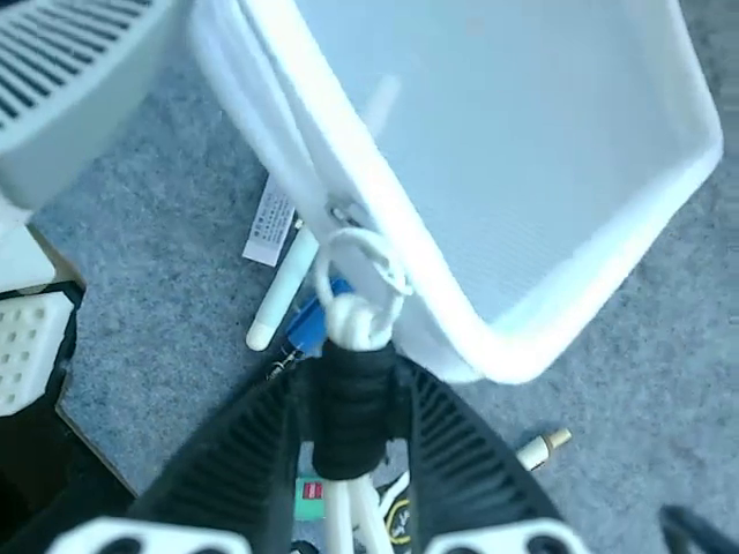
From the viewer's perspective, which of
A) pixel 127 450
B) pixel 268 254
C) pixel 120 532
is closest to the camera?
pixel 120 532

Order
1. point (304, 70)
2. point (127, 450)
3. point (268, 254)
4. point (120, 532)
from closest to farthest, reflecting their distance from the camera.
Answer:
point (120, 532), point (304, 70), point (268, 254), point (127, 450)

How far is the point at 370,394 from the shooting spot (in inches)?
4.65

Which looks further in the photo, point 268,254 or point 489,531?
point 268,254

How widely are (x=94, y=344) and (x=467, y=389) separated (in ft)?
0.602

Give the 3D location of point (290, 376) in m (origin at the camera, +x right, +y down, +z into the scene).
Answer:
(-0.022, 0.023, 0.122)

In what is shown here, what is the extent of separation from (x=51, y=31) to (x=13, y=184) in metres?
0.034

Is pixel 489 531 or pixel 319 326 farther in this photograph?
pixel 319 326

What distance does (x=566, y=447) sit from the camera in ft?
0.883

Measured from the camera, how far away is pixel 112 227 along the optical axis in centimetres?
24.6

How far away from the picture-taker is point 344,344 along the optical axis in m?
0.118

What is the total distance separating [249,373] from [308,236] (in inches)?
2.98

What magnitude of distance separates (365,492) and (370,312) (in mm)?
47

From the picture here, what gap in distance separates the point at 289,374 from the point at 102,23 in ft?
0.264

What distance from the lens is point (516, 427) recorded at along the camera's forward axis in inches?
10.49

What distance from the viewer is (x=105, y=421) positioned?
0.259 m

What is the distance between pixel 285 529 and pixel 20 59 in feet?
0.315

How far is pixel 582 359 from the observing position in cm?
26.4

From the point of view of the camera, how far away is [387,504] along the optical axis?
262mm

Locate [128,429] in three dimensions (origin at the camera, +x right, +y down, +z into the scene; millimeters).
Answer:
(-126, 76, 260)

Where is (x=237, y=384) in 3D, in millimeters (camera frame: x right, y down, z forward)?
(-72, 53, 259)

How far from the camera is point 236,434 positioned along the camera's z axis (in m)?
0.100

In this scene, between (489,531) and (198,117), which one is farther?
(198,117)
